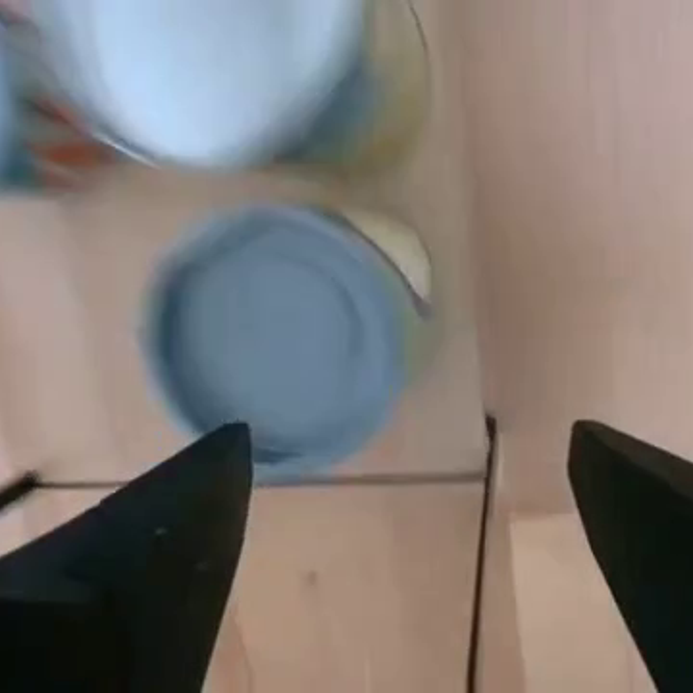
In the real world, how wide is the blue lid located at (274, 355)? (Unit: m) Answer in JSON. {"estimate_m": 0.061}
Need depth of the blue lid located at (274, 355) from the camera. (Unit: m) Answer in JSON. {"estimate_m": 0.149}
